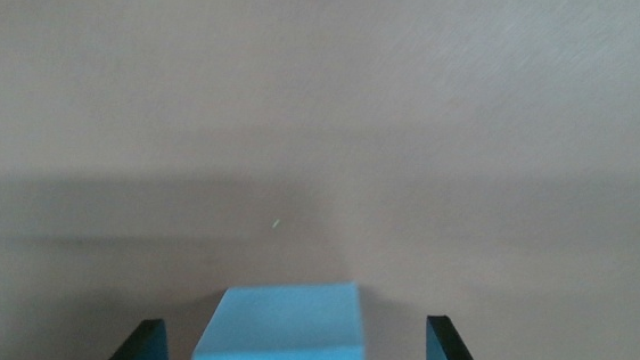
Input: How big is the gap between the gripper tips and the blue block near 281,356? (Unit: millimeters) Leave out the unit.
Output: 27
